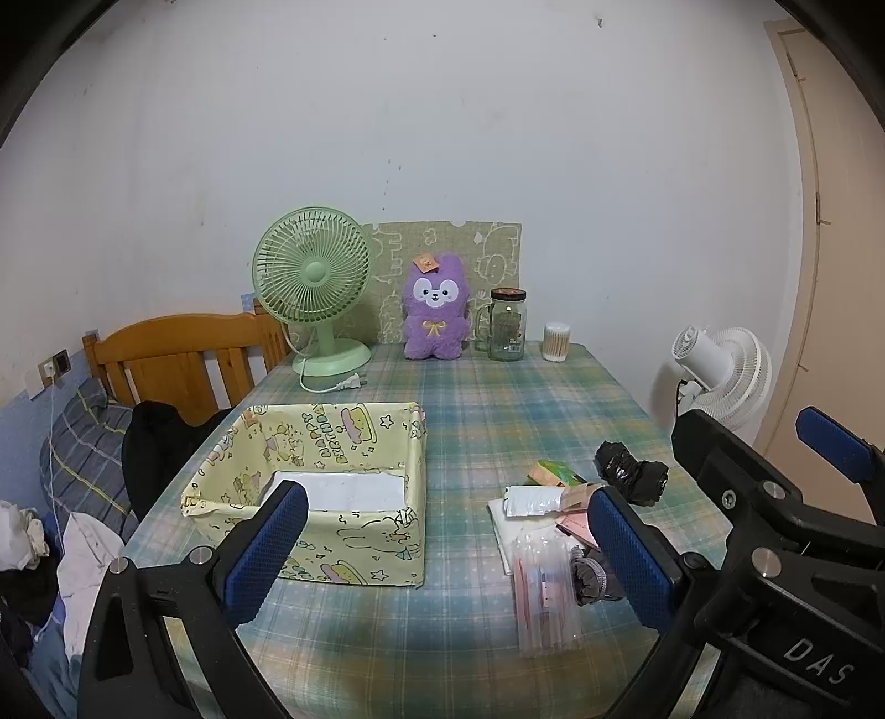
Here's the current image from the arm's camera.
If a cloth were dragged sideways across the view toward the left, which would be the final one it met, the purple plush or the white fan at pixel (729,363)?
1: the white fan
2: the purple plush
2
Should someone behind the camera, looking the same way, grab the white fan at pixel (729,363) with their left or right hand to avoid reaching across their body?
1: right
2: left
1
